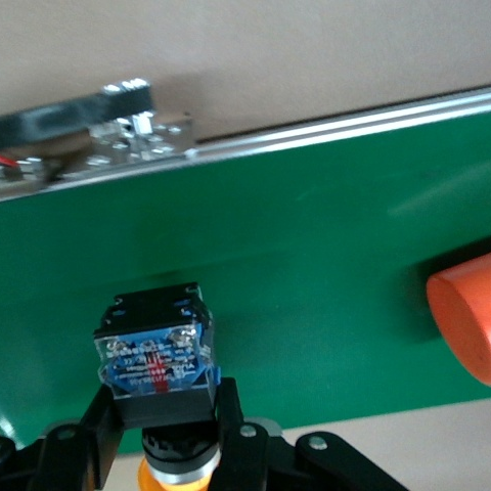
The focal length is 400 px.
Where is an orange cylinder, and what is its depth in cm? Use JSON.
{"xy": [472, 296], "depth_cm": 14.4}
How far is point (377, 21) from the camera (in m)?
0.178
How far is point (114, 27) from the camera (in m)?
0.176
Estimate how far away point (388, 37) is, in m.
0.181
